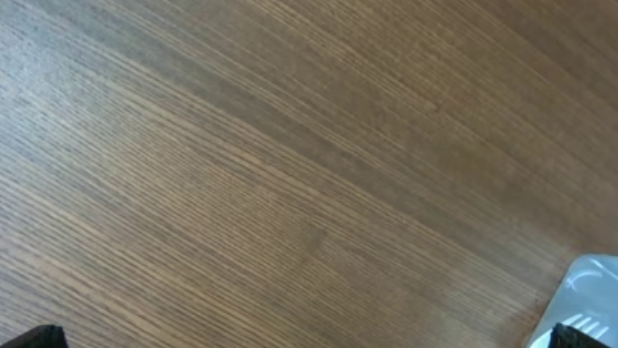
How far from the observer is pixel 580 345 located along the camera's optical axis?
0.083 m

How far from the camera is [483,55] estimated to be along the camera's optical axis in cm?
31.6

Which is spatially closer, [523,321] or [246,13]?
[246,13]

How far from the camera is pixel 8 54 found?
24.5 centimetres

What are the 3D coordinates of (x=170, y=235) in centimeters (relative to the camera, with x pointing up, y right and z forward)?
(-3.2, -7.3, 26.4)

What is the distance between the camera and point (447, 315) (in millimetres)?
306

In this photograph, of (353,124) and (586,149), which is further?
(586,149)

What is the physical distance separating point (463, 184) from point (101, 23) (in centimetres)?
22.7

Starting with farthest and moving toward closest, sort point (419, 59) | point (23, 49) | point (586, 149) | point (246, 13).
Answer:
point (586, 149), point (419, 59), point (246, 13), point (23, 49)

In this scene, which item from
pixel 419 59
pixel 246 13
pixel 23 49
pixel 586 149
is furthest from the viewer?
pixel 586 149

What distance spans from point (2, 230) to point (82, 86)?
0.265 ft

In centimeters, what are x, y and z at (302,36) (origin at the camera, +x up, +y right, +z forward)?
(7.9, -0.4, 28.4)

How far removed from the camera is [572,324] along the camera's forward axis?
32.8 centimetres

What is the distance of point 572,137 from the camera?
0.333 m

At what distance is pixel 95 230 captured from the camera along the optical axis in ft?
0.832

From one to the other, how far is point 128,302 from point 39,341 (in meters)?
0.182

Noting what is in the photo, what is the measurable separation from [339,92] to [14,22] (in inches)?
6.77

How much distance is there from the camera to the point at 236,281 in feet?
0.894

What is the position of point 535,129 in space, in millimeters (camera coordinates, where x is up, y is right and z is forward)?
(29, 149, 326)

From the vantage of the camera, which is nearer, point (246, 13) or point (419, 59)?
point (246, 13)

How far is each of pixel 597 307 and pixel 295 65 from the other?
25.8 cm

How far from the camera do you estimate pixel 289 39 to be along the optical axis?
282 mm

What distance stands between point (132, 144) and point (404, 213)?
0.159 metres
